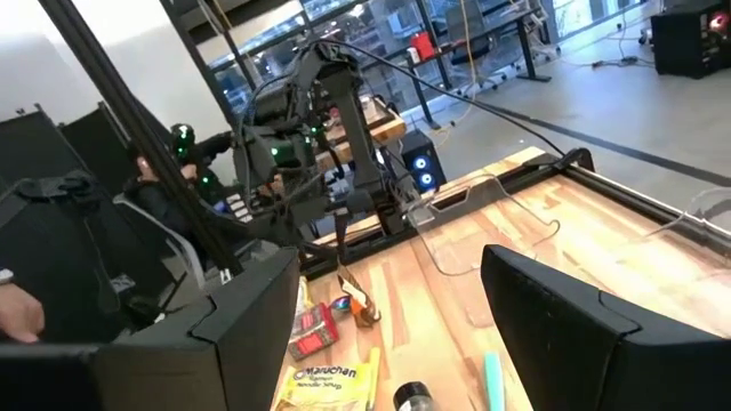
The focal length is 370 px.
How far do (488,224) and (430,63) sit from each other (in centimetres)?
412.9

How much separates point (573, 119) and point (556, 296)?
11.758 ft

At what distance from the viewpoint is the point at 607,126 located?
9.107 feet

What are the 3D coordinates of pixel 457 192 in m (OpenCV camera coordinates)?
(0.221, -0.027, 0.878)

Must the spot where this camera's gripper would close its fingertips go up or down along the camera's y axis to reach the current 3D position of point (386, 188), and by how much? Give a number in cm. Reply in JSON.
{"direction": "up", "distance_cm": 4.8}

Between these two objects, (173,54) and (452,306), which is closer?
(452,306)

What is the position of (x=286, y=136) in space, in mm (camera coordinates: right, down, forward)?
(-106, -92, 511)

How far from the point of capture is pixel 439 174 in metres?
2.601

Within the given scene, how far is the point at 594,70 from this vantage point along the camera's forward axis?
396.3 cm

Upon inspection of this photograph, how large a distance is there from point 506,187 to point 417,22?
4.254 metres

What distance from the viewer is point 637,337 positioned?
0.200 feet

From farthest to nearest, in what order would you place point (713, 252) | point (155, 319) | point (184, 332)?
1. point (155, 319)
2. point (713, 252)
3. point (184, 332)

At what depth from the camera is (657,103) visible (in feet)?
9.045

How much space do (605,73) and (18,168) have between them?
16.561 feet

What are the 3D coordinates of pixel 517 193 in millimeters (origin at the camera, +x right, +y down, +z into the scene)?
(327, -22, 786)

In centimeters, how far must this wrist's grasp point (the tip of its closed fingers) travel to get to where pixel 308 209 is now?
40.5

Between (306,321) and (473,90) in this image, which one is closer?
(306,321)

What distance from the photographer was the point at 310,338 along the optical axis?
1.951 feet

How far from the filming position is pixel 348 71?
720 mm

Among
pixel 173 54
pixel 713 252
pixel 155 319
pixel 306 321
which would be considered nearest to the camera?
pixel 713 252

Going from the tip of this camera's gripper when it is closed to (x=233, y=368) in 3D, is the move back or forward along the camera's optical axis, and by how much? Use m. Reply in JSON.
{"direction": "back", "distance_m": 0.042}

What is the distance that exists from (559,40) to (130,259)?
17.409 feet

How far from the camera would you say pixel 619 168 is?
2215 mm

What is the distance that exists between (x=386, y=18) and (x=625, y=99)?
2702mm

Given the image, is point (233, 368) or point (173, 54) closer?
point (233, 368)

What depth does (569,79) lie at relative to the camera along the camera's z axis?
402.8cm

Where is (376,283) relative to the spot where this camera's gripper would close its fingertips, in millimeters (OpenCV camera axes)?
(14, 134, 603)
